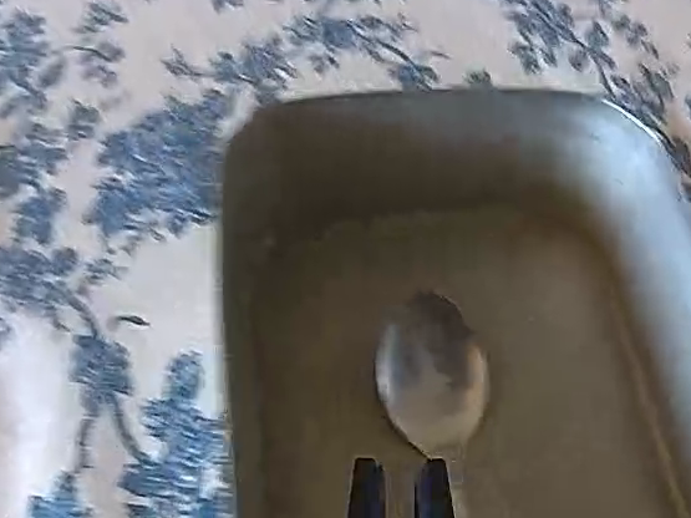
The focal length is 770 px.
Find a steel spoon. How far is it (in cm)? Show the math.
Pixel: (435, 375)
Opposite edges: (375, 376), (489, 376)
Size in the image = 489 - 375 = 114 px
Physical size: about 3.3 cm
Depth = focal length * physical size / size in the image = 770 * 3.3 / 114 = 22.3 cm
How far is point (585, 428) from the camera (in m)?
0.215
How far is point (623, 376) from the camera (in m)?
0.225
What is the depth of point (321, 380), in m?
0.216
